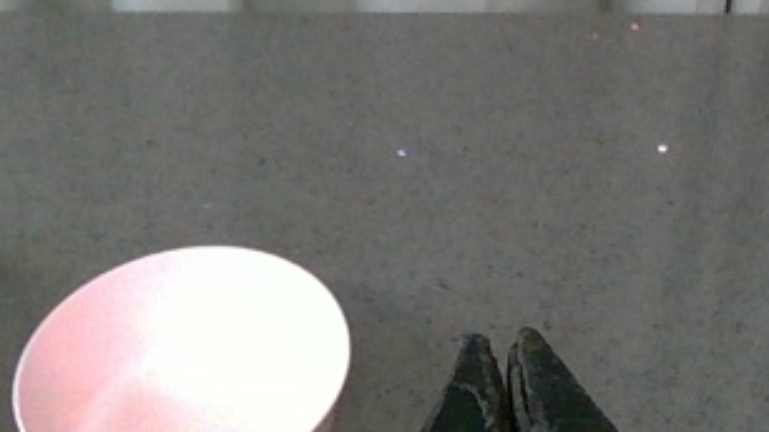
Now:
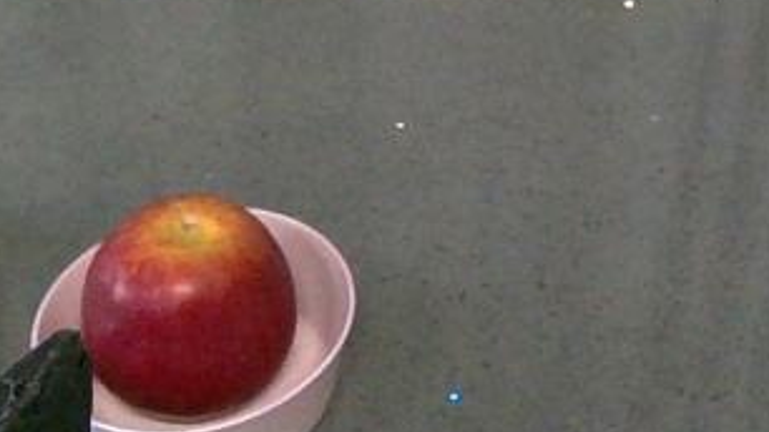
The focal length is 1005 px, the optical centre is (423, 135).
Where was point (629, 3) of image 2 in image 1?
[635, 26]
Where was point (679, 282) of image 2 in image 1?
[690, 323]
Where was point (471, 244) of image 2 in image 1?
[475, 281]
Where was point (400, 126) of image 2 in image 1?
[402, 154]
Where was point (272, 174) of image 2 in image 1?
[270, 204]
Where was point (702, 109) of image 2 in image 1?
[710, 138]
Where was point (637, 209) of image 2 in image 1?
[645, 245]
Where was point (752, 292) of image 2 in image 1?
[765, 335]
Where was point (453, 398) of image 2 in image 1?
out of view
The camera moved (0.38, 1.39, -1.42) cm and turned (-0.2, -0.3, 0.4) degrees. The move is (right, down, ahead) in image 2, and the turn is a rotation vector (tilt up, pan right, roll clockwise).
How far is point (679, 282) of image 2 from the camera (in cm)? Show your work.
In image 1: (690, 323)
Lens distortion: small
Without the rotation = (690, 323) rotated by (0.2, 0.3, -0.4) degrees = (697, 318)
Shift in y = 318 - 282 = 36 px
Pixels from centre = 318 - 135 = 183 px
Depth = (focal length * move down - pixels from centre * move ahead) / shift = (1005 * 1.39 - 183 * (-1.42)) / 36 = (1396.95 - (-259.86)) / 36 = 1656.81 / 36 = 46.0 cm
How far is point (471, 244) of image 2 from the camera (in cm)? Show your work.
In image 1: (475, 281)
Lens distortion: small
Without the rotation = (475, 281) rotated by (0.2, 0.3, -0.4) degrees = (481, 277)
Shift in y = 277 - 244 = 33 px
Pixels from centre = 277 - 135 = 142 px
Depth = (focal length * move down - pixels from centre * move ahead) / shift = (1005 * 1.39 - 142 * (-1.42)) / 33 = (1396.95 - (-201.64)) / 33 = 1598.59 / 33 = 48.4 cm
